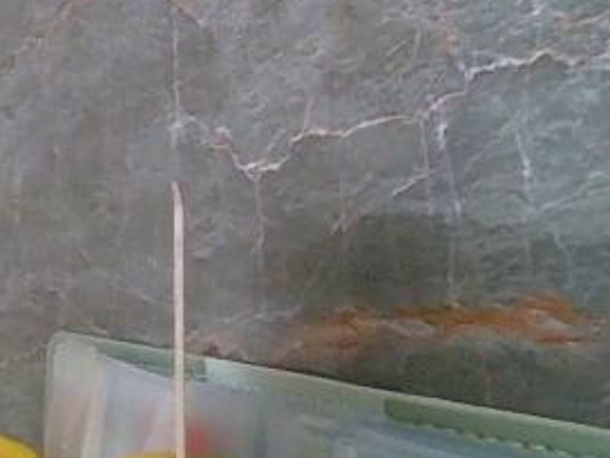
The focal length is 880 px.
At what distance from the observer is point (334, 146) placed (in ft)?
0.444

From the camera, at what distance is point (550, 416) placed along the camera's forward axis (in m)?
0.107

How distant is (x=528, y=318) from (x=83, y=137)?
11.9 centimetres

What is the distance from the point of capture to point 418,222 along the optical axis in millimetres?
123

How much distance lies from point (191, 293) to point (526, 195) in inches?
2.81

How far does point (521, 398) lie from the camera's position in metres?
0.110

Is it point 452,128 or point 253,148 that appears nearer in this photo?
point 452,128

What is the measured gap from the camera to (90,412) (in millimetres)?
180

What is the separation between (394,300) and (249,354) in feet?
0.110

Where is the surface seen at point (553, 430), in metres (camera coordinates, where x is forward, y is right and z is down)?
(0.107, 0.028, 0.023)

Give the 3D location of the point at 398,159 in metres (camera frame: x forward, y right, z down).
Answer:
(0.126, 0.013, -0.010)

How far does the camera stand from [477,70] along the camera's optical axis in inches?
4.59

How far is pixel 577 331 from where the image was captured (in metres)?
0.105

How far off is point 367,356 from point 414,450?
0.015 metres

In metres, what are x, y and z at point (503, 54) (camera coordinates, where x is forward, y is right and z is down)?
(0.114, 0.025, -0.022)

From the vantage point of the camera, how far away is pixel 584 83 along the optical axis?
106mm

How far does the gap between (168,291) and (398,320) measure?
57mm

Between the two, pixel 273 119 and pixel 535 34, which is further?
pixel 273 119

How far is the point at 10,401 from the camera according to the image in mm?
218

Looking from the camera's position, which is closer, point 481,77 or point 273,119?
point 481,77

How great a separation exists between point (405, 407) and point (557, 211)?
0.035 m
